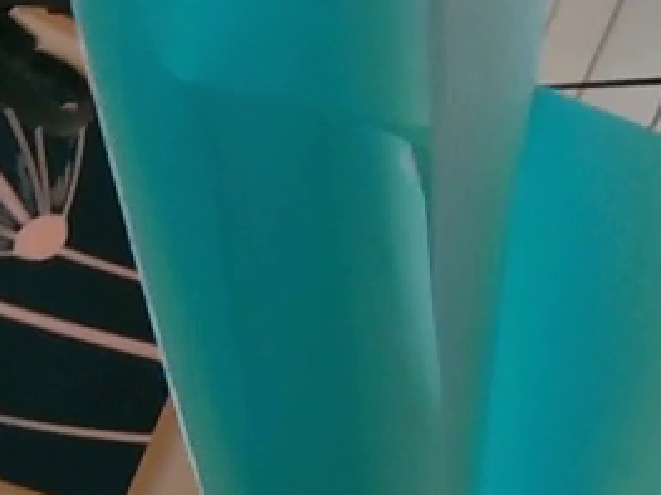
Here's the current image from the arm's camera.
Compute the depth of pixel (x=217, y=11) in camera coordinates. Answer in centimetres.
=> 7.4
is the camera less than 120 centimetres away from pixel (x=1, y=146)
(Y/N)
=> Y
Tell me if pixel (x=23, y=139) is nearer to the camera than 60 centimetres. (Y/N)
=> N
distance camera pixel (x=86, y=408)
Answer in centimetres.
=> 77.9
